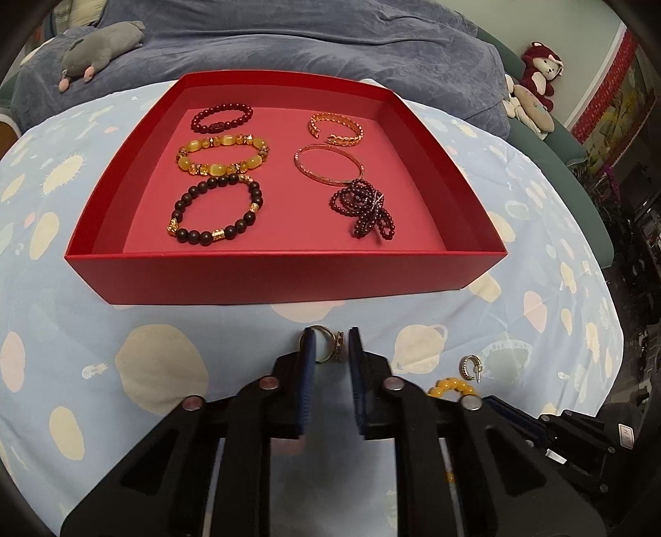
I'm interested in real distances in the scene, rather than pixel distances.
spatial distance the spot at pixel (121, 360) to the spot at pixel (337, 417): 11.8 centimetres
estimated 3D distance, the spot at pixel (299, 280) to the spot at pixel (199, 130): 19.5 centimetres
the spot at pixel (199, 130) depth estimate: 19.4 centimetres
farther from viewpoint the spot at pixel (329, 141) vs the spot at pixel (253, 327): The spot at pixel (329, 141)
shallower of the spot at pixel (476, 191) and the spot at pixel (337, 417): The spot at pixel (337, 417)
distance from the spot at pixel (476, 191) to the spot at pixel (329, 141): 18.3 centimetres
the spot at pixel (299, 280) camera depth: 11.5 centimetres
